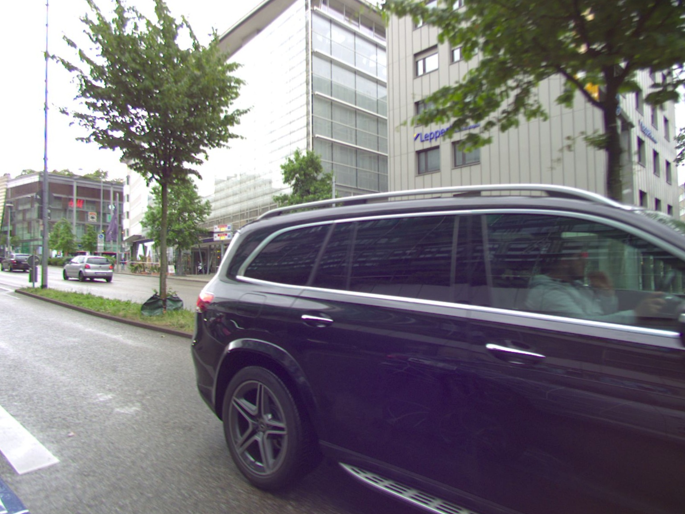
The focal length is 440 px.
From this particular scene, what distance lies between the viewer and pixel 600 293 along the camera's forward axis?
2879mm

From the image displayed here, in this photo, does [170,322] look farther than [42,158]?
No

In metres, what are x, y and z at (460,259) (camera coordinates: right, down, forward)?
(0.56, 0.01, 2.11)

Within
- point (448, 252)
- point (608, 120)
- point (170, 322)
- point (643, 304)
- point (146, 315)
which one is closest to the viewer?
point (448, 252)

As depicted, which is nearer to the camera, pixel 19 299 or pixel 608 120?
pixel 608 120

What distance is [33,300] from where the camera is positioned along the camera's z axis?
1378cm

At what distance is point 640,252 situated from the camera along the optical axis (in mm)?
1748

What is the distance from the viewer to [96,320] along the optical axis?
9858mm

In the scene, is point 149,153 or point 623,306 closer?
point 623,306

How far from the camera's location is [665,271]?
164 cm

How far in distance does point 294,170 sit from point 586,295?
22.1m

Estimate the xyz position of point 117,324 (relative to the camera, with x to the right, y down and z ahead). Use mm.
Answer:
(-4702, 1375, 9244)

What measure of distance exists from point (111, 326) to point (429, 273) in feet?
28.1

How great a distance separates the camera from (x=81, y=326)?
29.7 feet

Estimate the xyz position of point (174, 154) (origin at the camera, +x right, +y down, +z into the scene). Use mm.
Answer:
(-3818, -2271, 10029)

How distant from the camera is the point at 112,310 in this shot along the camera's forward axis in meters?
10.7

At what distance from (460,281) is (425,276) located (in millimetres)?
169

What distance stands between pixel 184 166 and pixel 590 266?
9368 mm

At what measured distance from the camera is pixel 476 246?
2.30 m

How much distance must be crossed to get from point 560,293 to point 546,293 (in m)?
0.16

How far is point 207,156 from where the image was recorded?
11.8m

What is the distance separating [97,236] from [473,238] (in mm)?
58785

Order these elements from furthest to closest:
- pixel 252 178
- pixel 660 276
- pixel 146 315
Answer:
1. pixel 252 178
2. pixel 146 315
3. pixel 660 276
